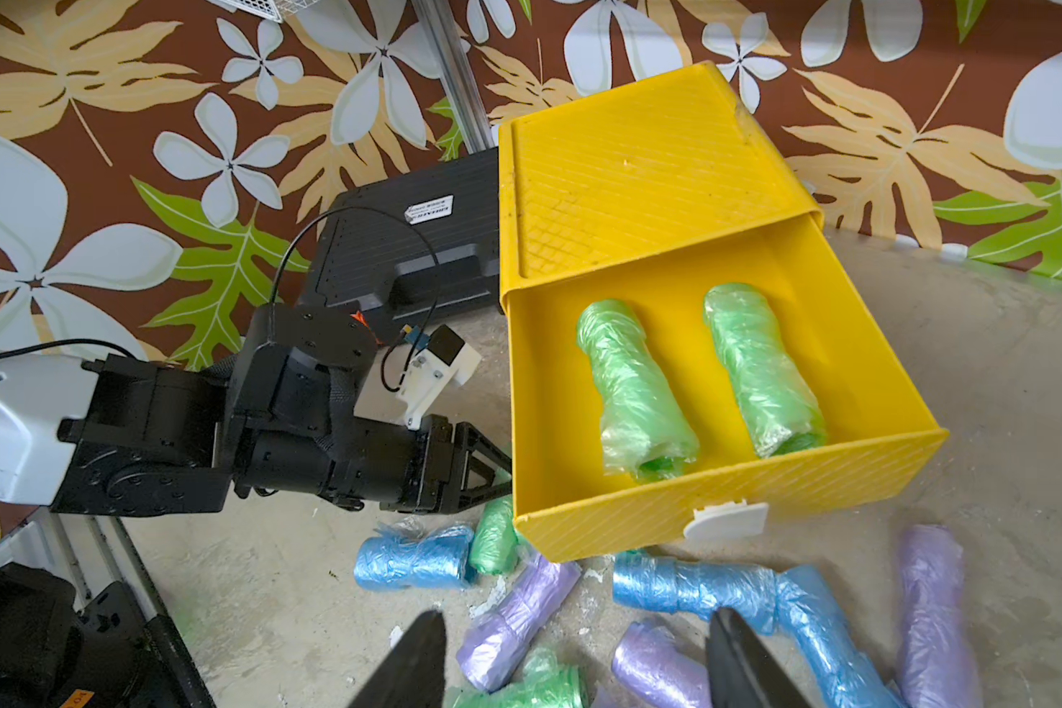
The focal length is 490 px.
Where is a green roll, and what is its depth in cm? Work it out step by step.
Pixel: (780, 410)
Edge pixels: (730, 380), (790, 357)
Size in the image = √((790 − 730)² + (380 − 357)²) = 64 px
True size ≈ 3.3 cm
Depth = focal length × true size / size in the image = 490 × 3.3 / 64 = 25.3 cm
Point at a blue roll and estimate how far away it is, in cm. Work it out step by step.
Pixel: (660, 584)
Edge pixels: (613, 569), (776, 603)
Size in the image = √((776 − 613)² + (603 − 569)²) = 167 px
True size ≈ 11.3 cm
Depth = focal length × true size / size in the image = 490 × 11.3 / 167 = 33.2 cm
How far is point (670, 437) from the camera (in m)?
0.247
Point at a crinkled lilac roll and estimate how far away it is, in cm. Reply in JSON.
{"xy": [497, 641], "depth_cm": 35.6}
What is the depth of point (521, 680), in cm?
36.1
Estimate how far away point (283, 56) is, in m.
0.626
